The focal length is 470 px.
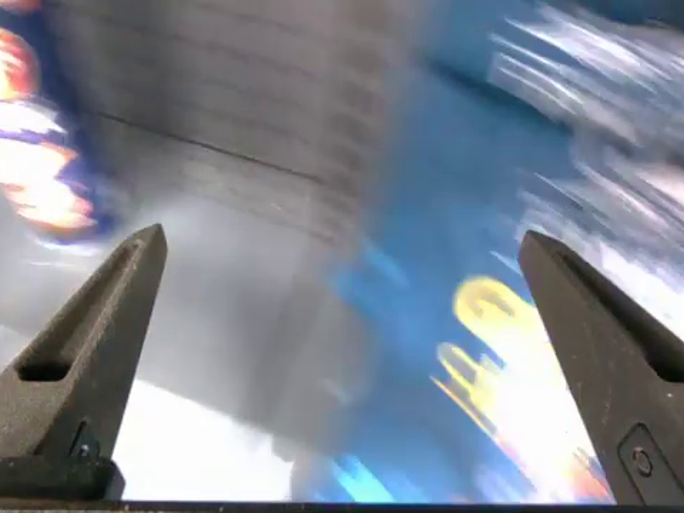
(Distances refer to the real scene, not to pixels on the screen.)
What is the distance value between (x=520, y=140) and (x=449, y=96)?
3.3 centimetres

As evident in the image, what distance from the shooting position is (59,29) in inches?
9.31

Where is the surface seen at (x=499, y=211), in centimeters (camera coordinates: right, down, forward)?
(5.6, -1.6, 17.0)

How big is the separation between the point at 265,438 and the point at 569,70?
0.852 feet

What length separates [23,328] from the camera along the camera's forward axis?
12.68 inches

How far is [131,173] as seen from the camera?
405mm

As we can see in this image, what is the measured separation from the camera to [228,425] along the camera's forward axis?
0.984ft

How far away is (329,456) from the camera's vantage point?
0.972 feet

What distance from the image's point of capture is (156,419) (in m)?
0.30

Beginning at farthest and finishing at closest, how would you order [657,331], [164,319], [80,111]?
[164,319] > [80,111] > [657,331]

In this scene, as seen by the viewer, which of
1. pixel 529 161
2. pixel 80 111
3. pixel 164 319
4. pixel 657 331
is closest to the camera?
pixel 657 331

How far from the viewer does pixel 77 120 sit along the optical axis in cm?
27.3

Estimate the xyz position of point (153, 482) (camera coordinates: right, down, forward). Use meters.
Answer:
(-0.115, 0.137, 0.274)

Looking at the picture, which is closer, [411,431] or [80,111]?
[411,431]

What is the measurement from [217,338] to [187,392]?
4.4 centimetres

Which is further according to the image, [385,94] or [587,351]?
[385,94]

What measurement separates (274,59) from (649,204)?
0.22 metres

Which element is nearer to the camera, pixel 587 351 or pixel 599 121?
pixel 587 351

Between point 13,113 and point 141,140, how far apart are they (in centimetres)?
13.0

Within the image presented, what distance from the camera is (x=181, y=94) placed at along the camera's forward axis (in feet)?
1.08

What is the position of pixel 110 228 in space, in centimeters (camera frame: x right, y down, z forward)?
(-17.7, -2.1, 34.4)

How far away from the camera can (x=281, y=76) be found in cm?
29.4

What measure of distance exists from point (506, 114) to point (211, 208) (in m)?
0.29
